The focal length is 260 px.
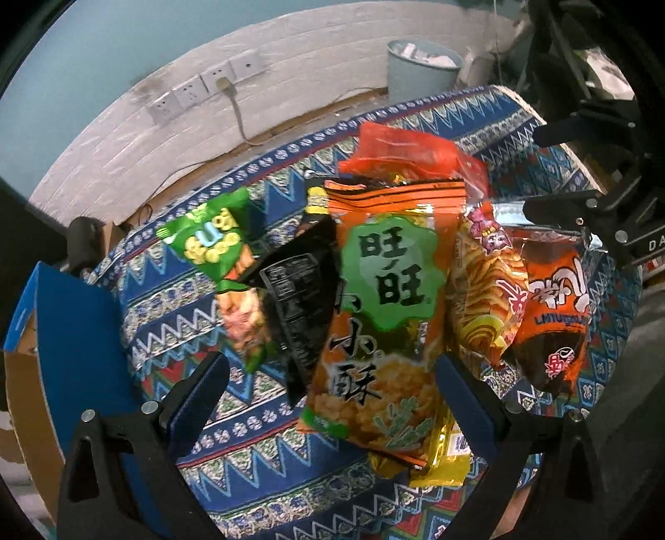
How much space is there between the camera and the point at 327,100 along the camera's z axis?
725 mm

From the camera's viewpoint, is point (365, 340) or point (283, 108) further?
point (283, 108)

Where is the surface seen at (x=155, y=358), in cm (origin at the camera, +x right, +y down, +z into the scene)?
(-15.3, 6.9, 17.8)

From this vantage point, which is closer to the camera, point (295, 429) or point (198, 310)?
point (295, 429)

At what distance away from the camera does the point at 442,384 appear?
95 mm

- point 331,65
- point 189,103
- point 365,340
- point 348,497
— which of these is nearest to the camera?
point 365,340

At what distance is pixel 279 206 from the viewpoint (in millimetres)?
226

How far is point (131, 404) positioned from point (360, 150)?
1.041 ft

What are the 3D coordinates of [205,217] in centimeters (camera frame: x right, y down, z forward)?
(-8.9, -4.4, 16.2)

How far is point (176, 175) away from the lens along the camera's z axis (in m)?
0.683

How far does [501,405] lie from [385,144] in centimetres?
20.4

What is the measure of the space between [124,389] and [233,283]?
170 millimetres

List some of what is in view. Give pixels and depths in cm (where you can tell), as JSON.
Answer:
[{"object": "patterned blue cloth", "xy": [175, 324], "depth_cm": 19.0}, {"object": "red-orange bag", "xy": [407, 154], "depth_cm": 18.6}, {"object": "black bag", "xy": [299, 291], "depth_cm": 14.0}, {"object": "orange chip bag", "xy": [557, 316]}, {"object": "blue cardboard box", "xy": [71, 332]}, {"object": "green bag", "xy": [208, 245], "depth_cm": 15.4}]

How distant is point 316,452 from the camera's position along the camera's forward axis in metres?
0.162

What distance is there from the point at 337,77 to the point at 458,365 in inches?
35.40

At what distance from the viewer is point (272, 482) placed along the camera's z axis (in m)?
0.149

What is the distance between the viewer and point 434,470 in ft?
0.359

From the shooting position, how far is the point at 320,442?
6.52 inches
